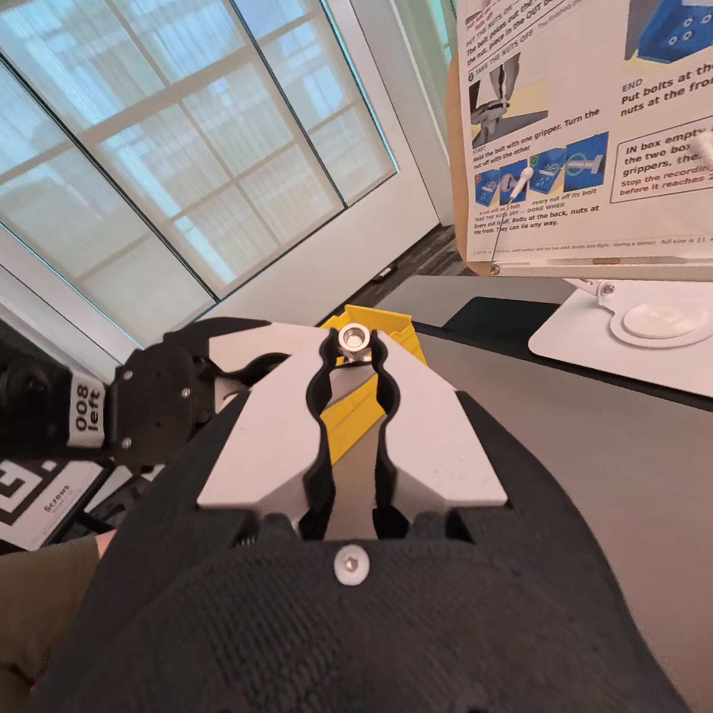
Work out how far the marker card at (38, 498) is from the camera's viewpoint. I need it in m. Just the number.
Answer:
0.643
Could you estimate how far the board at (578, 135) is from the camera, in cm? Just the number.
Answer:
23.6
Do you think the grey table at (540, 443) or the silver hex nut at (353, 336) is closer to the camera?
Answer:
silver hex nut
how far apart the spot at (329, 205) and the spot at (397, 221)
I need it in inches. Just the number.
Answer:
29.9
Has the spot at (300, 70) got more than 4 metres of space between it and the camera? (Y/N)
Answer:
N
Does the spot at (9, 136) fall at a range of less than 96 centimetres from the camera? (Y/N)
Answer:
N
